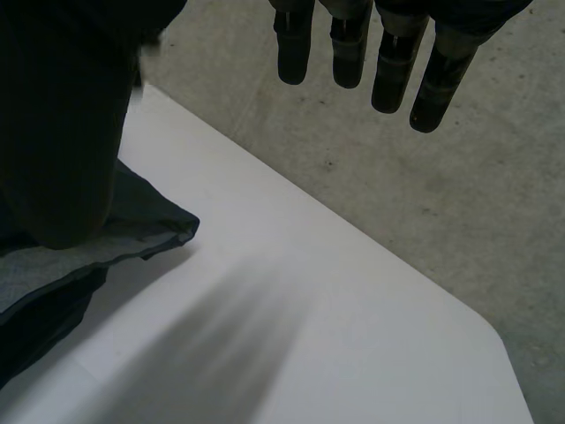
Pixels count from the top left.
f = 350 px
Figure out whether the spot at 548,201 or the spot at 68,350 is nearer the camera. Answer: The spot at 68,350
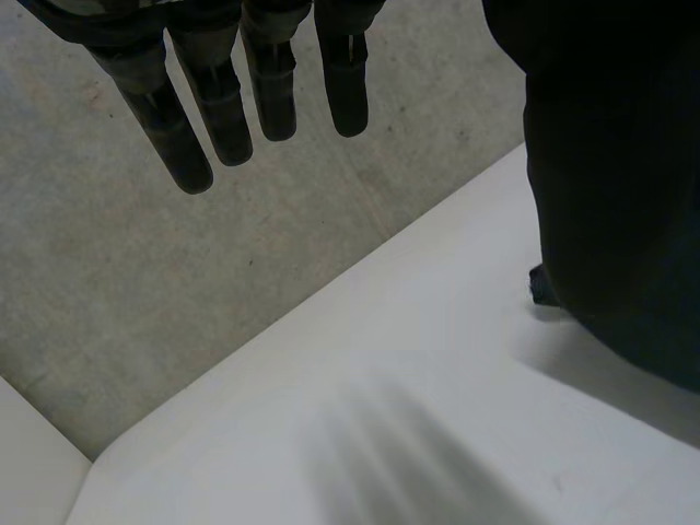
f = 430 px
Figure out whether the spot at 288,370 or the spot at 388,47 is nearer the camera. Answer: The spot at 288,370
